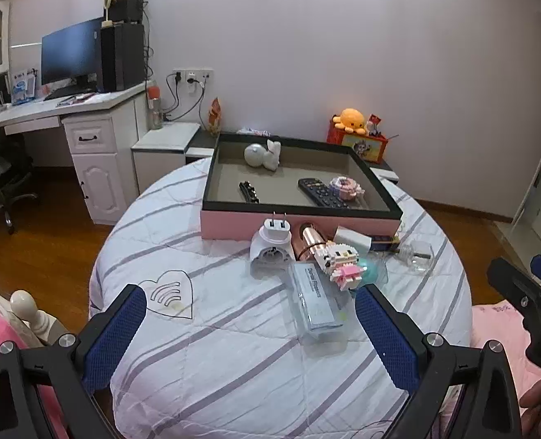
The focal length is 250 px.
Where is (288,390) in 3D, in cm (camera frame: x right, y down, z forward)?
(1.9, 15.1, 18.6)

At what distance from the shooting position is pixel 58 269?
0.952 meters

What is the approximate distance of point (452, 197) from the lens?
186.1 cm

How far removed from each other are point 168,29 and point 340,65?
1033mm

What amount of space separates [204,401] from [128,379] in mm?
77

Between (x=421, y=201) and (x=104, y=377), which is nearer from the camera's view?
(x=104, y=377)

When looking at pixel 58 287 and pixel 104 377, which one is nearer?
pixel 104 377

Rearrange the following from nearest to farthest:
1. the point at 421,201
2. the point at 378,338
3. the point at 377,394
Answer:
1. the point at 378,338
2. the point at 377,394
3. the point at 421,201

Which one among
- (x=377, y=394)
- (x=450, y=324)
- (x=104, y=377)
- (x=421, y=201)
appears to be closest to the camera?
(x=104, y=377)

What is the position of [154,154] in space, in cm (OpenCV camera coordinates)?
(-59.1, -33.5, 116.7)

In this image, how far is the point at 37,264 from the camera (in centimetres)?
91.9

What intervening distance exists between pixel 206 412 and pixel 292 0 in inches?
63.64

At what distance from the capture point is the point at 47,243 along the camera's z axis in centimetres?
104.8

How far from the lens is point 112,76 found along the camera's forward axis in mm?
927

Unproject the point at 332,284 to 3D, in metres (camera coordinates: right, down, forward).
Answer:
(0.066, 0.068, 0.255)

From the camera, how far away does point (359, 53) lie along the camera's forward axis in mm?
1199

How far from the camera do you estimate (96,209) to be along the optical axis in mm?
1186

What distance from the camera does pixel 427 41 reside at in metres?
1.095

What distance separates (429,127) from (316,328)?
185.0 centimetres

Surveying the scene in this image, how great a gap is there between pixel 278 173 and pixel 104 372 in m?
0.449

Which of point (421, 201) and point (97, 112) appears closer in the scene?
point (97, 112)

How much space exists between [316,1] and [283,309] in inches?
60.29

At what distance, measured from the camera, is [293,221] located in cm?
31.9
